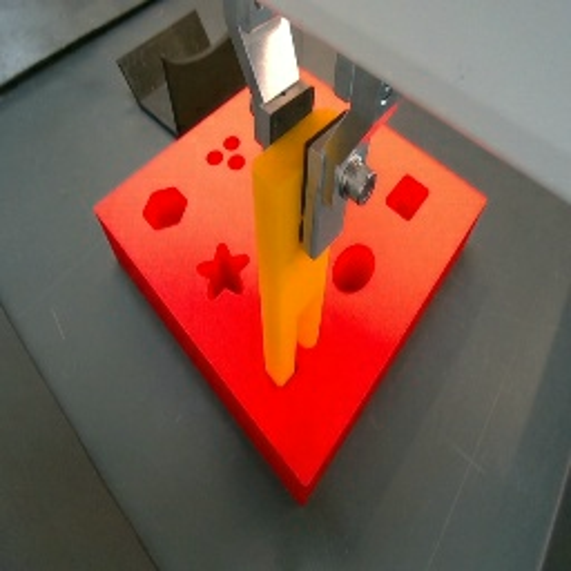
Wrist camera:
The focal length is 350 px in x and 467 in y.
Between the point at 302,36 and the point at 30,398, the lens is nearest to the point at 30,398.
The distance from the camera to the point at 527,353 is 27.6 cm.
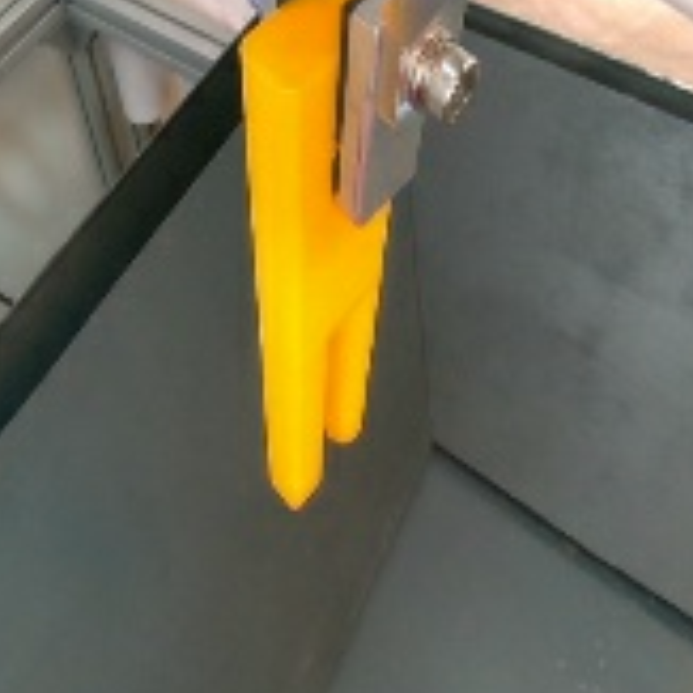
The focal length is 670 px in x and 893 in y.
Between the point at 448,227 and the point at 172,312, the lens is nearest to the point at 172,312.
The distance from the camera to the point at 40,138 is 88.2 cm.
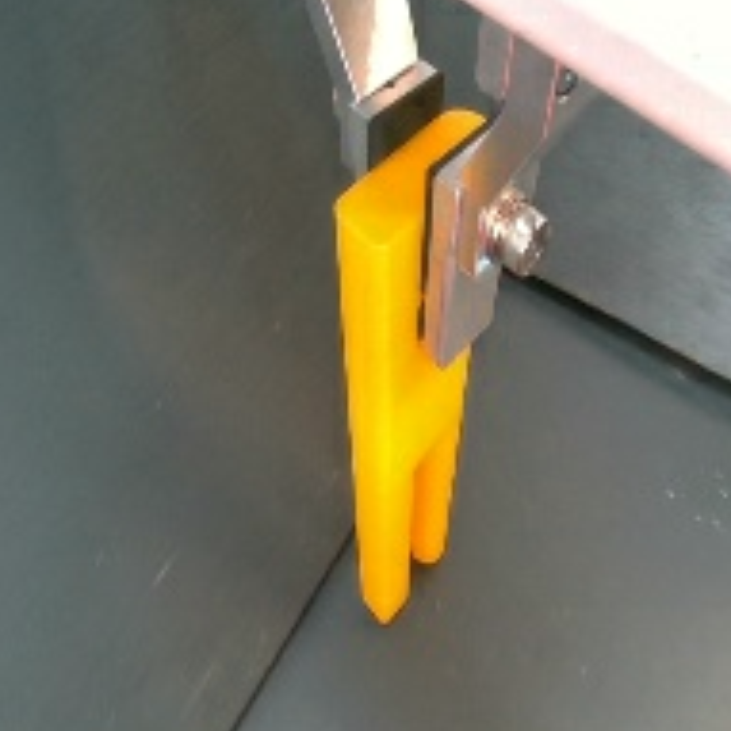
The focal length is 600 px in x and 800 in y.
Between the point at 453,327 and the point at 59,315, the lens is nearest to the point at 453,327.
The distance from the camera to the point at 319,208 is 25.7 cm.
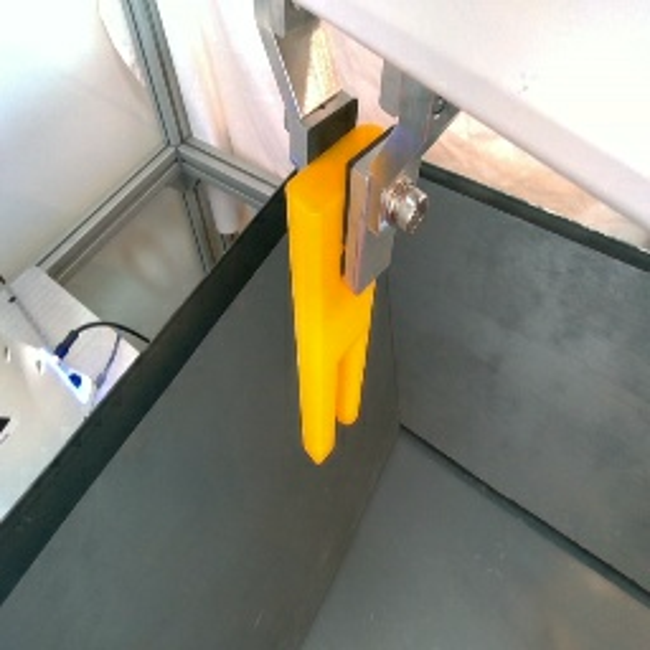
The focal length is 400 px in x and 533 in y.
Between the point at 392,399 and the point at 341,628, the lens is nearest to the point at 341,628.
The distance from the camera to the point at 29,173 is 64.0 cm.
